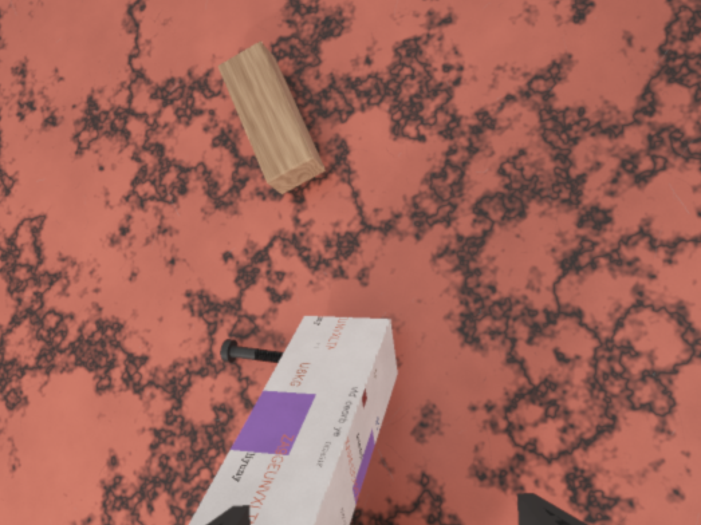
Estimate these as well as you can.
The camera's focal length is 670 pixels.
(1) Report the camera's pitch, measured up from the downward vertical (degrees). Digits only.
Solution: 20
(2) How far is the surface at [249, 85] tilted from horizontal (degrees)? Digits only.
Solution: 0
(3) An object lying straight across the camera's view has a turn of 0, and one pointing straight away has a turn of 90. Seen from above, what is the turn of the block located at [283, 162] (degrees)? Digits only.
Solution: 66
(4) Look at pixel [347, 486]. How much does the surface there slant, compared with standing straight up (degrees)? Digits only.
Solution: 0
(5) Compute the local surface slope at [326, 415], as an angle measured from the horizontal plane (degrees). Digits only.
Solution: 48
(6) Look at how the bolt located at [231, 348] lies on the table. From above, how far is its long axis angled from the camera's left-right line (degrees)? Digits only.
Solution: 8
